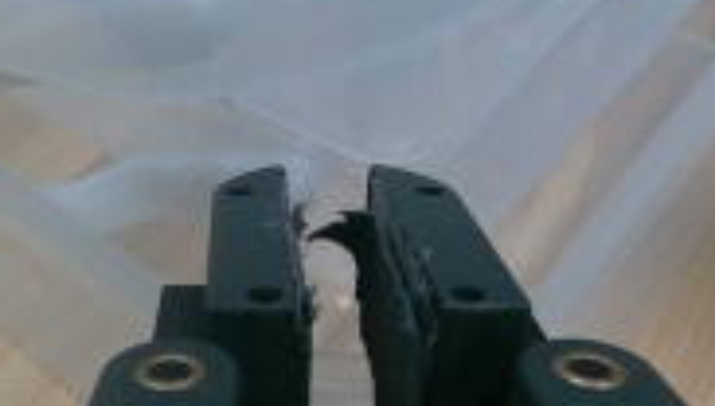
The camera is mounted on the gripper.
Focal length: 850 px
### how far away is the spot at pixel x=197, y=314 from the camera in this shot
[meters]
0.093 m

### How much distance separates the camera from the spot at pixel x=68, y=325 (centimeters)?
20.8 cm

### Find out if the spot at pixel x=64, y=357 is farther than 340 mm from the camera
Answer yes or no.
no

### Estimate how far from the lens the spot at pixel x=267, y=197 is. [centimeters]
11.0 cm

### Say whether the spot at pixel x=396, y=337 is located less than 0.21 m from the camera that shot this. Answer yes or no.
yes

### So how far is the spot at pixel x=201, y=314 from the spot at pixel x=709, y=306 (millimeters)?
187 mm

